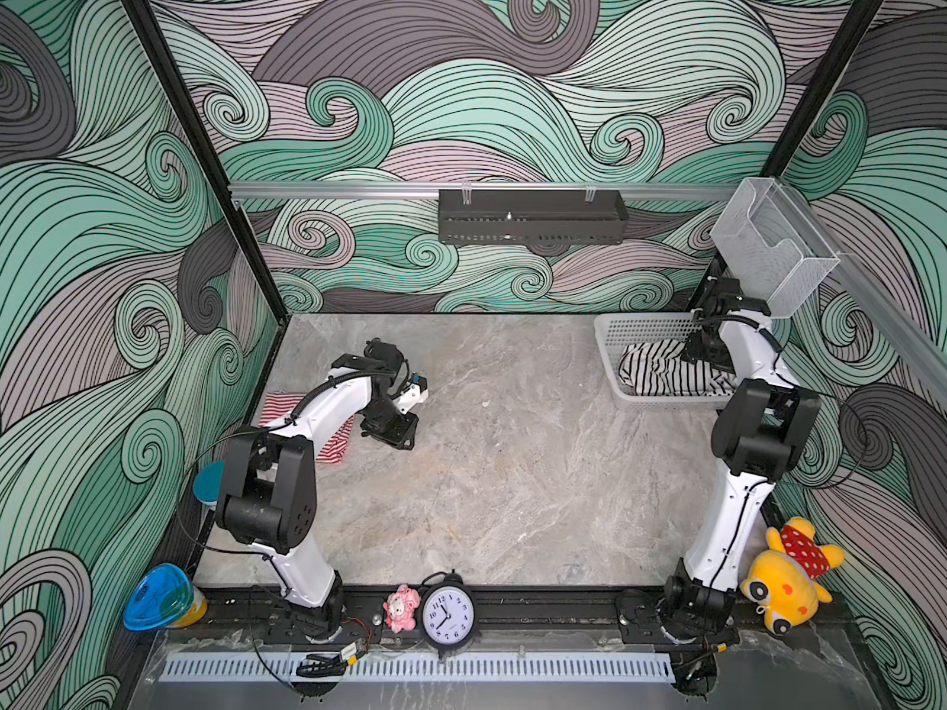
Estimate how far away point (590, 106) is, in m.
0.846
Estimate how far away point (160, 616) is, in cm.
66.7
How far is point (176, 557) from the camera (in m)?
0.831
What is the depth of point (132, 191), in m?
0.725
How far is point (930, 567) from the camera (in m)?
0.634
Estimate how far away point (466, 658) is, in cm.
71.5
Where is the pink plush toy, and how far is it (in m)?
(401, 613), 0.722 m
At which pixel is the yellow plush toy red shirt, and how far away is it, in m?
(783, 580), 0.724 m
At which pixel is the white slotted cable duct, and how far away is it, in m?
(257, 667), 0.707 m
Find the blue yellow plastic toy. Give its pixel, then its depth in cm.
(163, 596), 68.7 cm
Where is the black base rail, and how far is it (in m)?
(550, 616), 0.760 m
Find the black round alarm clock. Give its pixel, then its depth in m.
(448, 606), 0.743 m
